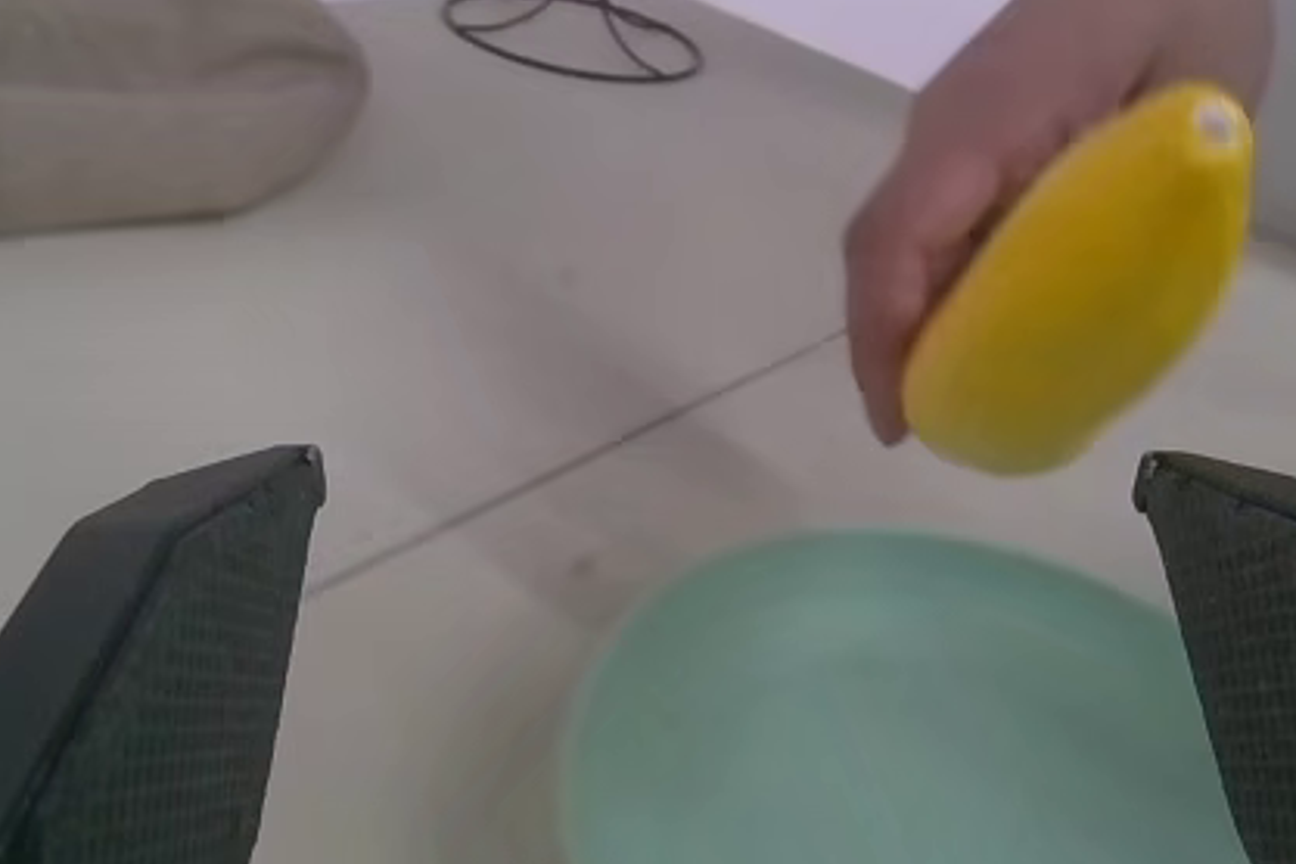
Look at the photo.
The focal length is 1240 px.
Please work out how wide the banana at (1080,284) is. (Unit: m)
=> 0.039 meters
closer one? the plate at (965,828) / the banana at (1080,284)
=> The banana
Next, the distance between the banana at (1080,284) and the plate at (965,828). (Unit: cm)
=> 12.5 centimeters
